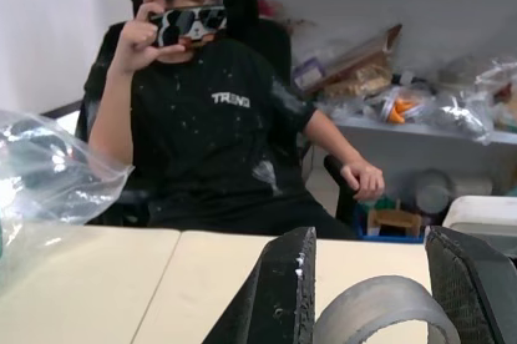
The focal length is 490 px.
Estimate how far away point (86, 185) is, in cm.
55.4
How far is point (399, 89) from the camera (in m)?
1.511
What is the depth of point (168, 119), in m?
0.971
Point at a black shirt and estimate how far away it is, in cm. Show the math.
Location: (218, 124)
Edge pixels: (198, 51), (246, 207)
Size in the image = √((246 − 198)² + (207 − 51)²) = 163 px
Actual size ≈ 33.2 cm
Distance from the camera = focal length × actual size ÷ size in the image = 490 × 33.2 ÷ 163 = 99.8 cm
